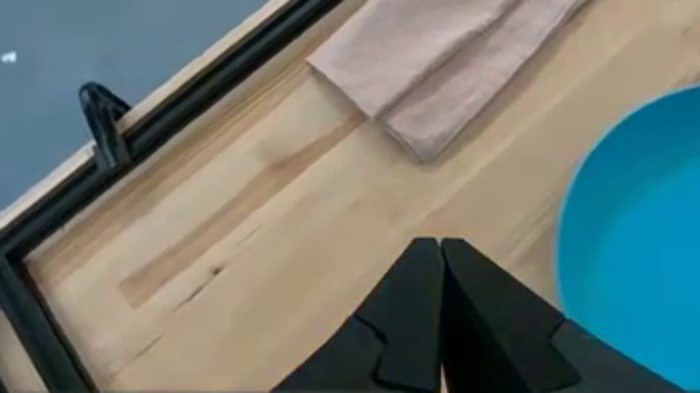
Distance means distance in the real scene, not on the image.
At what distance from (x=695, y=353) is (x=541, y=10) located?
269 millimetres

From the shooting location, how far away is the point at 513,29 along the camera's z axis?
469 mm

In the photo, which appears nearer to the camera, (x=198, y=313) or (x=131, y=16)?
(x=198, y=313)

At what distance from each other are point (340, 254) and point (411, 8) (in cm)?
20.0

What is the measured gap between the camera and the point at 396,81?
464 mm

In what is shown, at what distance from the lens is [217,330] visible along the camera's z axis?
0.46 metres

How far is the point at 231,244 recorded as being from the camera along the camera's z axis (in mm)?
476

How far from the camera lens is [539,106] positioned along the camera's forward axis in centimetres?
45.6

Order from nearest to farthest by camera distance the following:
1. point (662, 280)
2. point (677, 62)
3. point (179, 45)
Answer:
point (662, 280), point (677, 62), point (179, 45)

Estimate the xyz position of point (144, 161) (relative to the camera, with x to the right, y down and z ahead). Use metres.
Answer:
(-0.164, -0.028, 0.509)

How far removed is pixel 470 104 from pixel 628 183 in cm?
12.6

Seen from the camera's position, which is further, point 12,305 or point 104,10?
point 104,10

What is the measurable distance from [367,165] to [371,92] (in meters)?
0.06

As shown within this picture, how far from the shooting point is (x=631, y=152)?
0.42 meters

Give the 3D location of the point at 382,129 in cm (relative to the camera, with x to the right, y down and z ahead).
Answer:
(2.6, -5.2, 47.6)

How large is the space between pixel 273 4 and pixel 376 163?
0.17m

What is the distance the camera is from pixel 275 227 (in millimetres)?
472

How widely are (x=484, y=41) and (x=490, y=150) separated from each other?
8.8 centimetres

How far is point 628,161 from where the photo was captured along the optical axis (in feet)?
1.39

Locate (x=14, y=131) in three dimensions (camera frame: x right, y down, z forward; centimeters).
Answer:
(-83.9, -16.6, 160.2)

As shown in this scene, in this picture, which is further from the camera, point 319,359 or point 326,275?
point 326,275

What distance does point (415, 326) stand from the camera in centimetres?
7.2

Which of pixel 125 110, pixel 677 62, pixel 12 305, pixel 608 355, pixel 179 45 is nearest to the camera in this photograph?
pixel 608 355
